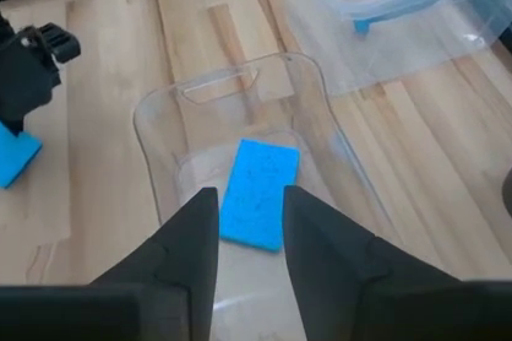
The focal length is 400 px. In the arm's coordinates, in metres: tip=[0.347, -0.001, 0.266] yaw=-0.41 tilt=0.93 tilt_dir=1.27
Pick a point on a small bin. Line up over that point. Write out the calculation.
Small bin: pixel (257, 101)
Going straight down, the gripper lands at: (272, 327)
Error right in the image ≈ 0.000 m
Error up in the image ≈ 0.205 m
Image right, in the arm's axes = (cos(yaw), sin(yaw)) = (cos(-0.41), sin(-0.41)) = (0.917, -0.399)
Image up, in the arm's axes = (-sin(yaw), cos(yaw)) = (0.399, 0.917)
Move = error right * image right + error up * image up = 0.000 * (0.917, -0.399) + 0.205 * (0.399, 0.917) = (0.082, 0.188) m
Goal = tip + move = (0.347, -0.001) + (0.082, 0.188) = (0.429, 0.187) m
Distance to move = sqrt(0.082^2 + 0.188^2) = 0.205 m
Lined up before moving (within 0.02 m)? 0.205 >= 0.02, so no
